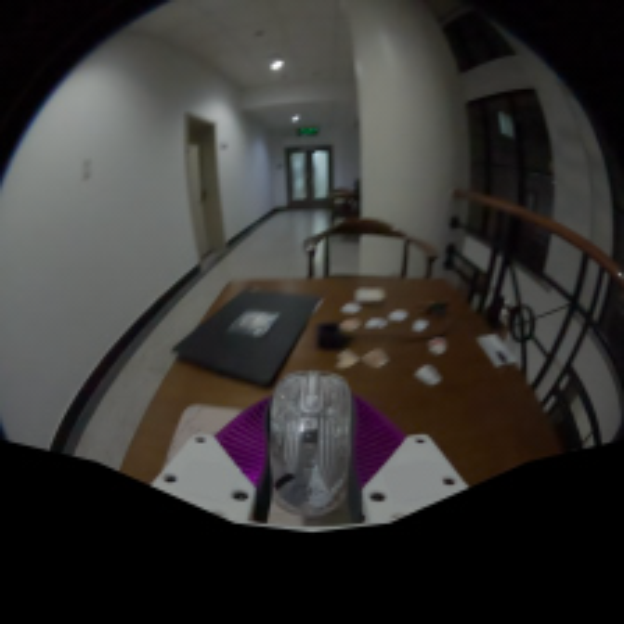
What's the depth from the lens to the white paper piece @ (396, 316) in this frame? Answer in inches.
Approx. 21.5 inches
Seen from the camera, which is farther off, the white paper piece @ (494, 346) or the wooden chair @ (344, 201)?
The wooden chair
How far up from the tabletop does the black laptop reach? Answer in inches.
Approx. 0.6 inches
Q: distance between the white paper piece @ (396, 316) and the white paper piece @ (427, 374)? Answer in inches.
Approx. 7.5 inches
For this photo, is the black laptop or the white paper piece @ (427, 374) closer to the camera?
The white paper piece
